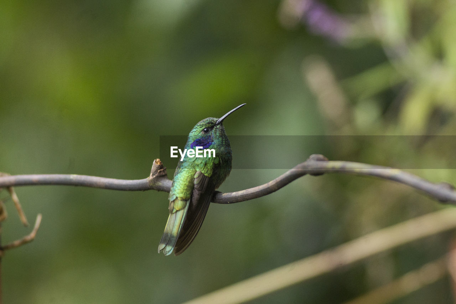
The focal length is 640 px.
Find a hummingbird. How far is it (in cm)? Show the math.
Pixel: (196, 184)
Edges: (169, 254), (243, 103)
Size in pixels = √((243 − 169)² + (254 − 103)²) = 168 px
Physical size ≈ 9.4 cm
Depth = focal length × physical size / size in pixels = 640 × 9.4 / 168 = 35.8 cm
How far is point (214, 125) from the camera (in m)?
0.398
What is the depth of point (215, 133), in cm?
39.3
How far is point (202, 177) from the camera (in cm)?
36.0
